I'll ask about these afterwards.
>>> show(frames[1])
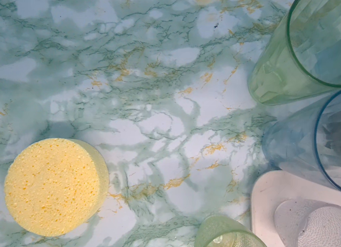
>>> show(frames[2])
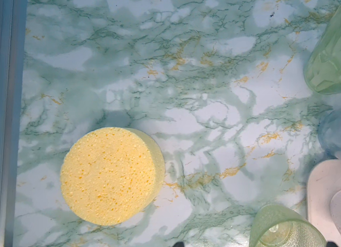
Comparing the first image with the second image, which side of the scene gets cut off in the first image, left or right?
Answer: left
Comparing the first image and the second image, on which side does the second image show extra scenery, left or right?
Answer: left
